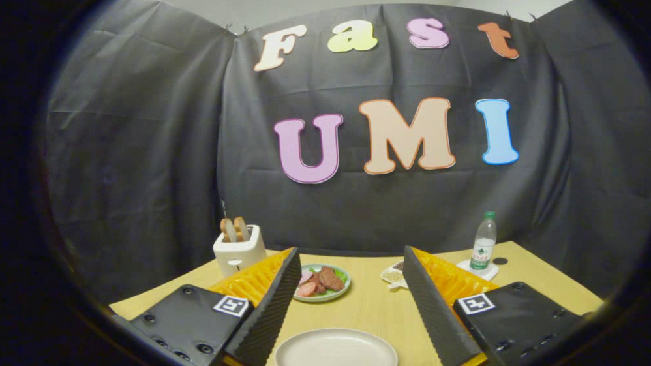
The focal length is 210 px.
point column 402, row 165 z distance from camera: 76.2 cm.
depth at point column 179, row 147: 89.3 cm.
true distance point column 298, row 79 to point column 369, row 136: 44.5 cm.
